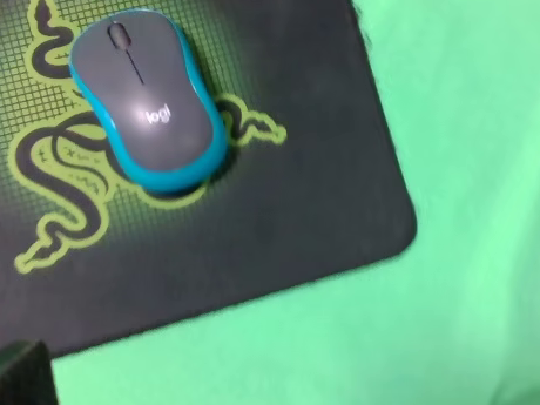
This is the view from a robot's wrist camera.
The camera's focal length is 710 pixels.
Using the gripper's own axes, the move from the fingertips to the mouse is 0.090 m left, 0.008 m up and 0.228 m forward.
Compared with the jaws, the green snake logo is off to the left.
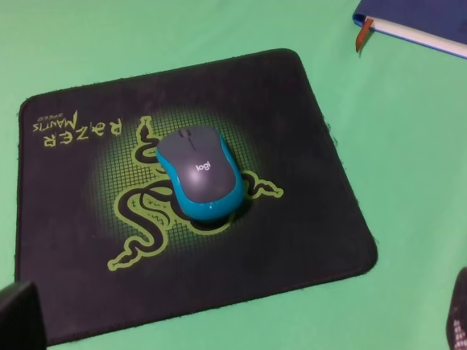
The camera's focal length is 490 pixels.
Using the gripper's own axes, the move from the fingertips to the navy notebook is 0.199 m right, 0.040 m up and 0.377 m forward.
Compared with the jaws, the green snake logo is off to the left.
